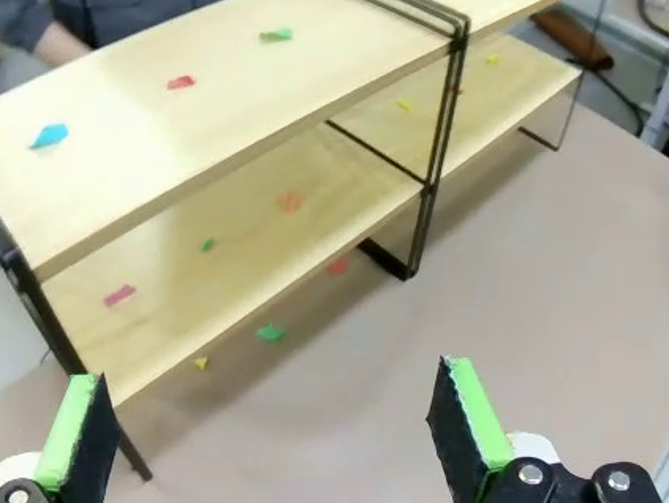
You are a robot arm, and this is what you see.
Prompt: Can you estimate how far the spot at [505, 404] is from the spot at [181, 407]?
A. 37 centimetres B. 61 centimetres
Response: A

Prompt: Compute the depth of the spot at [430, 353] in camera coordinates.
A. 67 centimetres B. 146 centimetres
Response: A

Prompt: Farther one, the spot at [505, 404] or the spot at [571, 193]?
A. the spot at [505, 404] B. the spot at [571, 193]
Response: B

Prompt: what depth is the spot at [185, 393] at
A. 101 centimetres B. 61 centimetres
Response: B

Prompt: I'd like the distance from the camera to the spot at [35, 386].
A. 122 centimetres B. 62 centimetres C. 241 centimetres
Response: B

